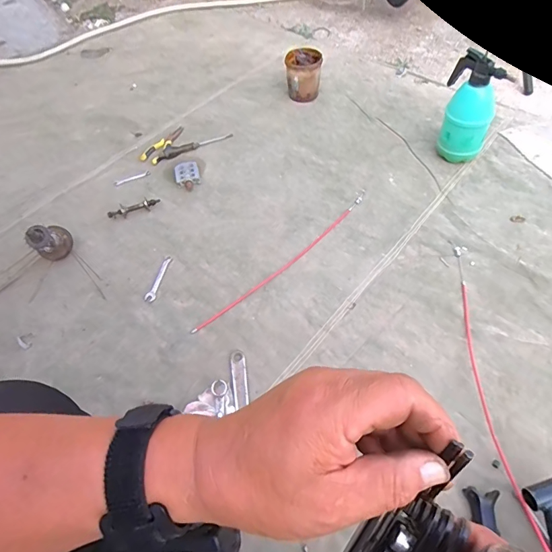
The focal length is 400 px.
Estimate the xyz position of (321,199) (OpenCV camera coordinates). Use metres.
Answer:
(0.125, -0.209, 1.109)

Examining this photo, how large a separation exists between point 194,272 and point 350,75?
3.046ft

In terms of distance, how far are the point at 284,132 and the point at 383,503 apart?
120.4cm

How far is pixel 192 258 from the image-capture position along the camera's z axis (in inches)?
40.41

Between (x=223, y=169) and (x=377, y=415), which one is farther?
(x=223, y=169)

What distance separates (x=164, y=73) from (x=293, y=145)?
23.84 inches

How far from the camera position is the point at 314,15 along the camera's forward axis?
65.90 inches

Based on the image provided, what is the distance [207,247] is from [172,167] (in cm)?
30.3

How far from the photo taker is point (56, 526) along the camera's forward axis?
20.6 centimetres

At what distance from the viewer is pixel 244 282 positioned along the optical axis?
0.969 metres

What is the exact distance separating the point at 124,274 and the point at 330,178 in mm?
616

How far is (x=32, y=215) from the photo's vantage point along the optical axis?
1.138 meters

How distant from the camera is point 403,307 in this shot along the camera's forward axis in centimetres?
91.9

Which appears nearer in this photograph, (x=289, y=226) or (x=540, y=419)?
(x=540, y=419)

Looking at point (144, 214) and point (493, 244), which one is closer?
point (493, 244)

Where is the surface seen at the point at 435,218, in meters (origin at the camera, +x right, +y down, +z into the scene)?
(0.414, -0.150, 1.053)

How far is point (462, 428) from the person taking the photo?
0.776m

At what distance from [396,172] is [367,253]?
0.995ft

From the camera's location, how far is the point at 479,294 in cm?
92.1

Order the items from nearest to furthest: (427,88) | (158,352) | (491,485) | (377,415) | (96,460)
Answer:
(377,415), (96,460), (491,485), (158,352), (427,88)

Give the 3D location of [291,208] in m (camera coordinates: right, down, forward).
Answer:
(0.041, -0.184, 1.101)

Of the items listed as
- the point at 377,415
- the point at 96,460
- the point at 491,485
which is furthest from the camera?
the point at 491,485

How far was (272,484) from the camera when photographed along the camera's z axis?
18.9 cm
